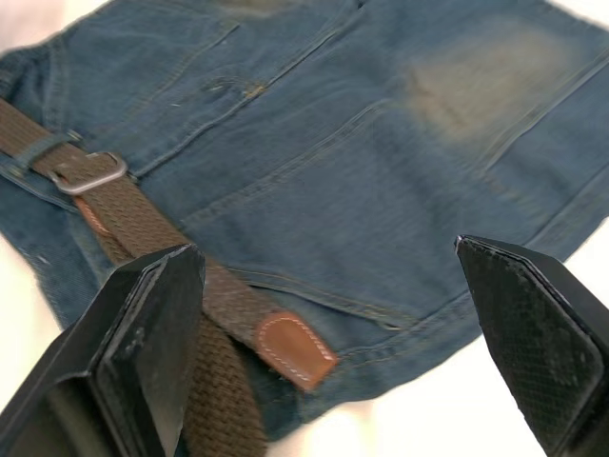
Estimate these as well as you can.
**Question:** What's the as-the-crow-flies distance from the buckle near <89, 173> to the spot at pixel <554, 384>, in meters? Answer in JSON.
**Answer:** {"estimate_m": 0.262}

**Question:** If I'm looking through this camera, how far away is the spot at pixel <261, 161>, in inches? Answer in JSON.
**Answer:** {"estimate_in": 10.8}

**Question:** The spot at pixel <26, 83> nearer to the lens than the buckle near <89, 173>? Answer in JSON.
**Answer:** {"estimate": false}

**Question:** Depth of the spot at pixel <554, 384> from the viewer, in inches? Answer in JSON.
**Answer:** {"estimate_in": 2.6}

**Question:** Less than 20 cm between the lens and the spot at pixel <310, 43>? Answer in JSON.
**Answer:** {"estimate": false}

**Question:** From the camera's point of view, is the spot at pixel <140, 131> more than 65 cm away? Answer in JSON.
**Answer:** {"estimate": false}

